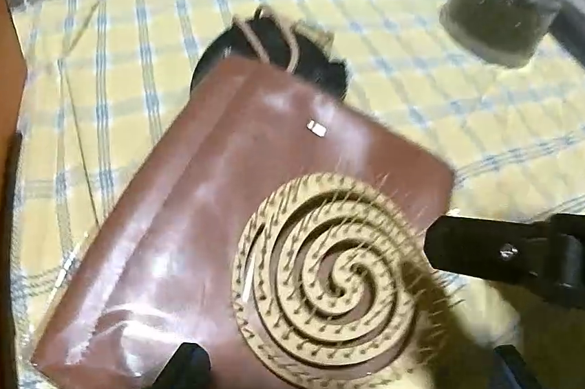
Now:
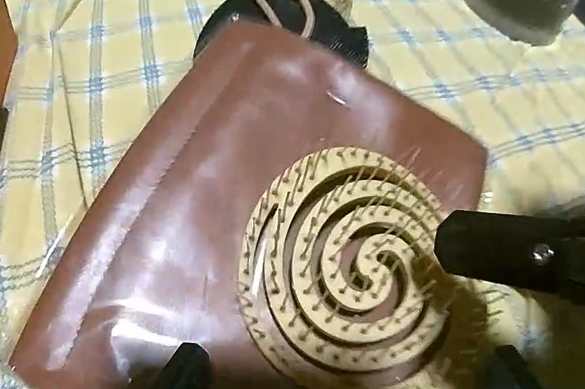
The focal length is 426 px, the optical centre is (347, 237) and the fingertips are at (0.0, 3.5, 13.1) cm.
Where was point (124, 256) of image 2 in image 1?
[133, 268]
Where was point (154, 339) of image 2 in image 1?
[159, 338]
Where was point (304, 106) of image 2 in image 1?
[288, 136]
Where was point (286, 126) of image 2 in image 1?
[272, 154]
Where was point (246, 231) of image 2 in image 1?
[238, 247]
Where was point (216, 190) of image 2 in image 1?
[212, 210]
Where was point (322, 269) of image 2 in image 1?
[302, 278]
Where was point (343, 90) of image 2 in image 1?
[323, 120]
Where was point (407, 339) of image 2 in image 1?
[375, 338]
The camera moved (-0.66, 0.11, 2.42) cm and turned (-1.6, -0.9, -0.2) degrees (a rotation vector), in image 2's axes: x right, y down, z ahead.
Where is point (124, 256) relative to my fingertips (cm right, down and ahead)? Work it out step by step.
In image 1: (133, 268)
Lens distortion: too large to triangulate
Depth by eye ~ 13.2 cm
Right of the camera ~ -7.6 cm
Down from the camera ~ 0.7 cm
Offset = (right, down, depth) - fingertips = (-7.6, 0.7, 13.2) - (0.0, 3.5, 13.1) = (-7.6, -2.8, 0.1) cm
Between the fingers? no
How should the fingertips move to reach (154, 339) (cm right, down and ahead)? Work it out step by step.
In image 1: (159, 338)
Lens distortion: too large to triangulate
Depth by eye ~ 12.6 cm
Right of the camera ~ -6.3 cm
Down from the camera ~ 3.3 cm
Offset = (right, down, depth) - fingertips = (-6.3, 3.3, 12.6) - (0.0, 3.5, 13.1) = (-6.3, -0.2, -0.5) cm
Between the fingers? no
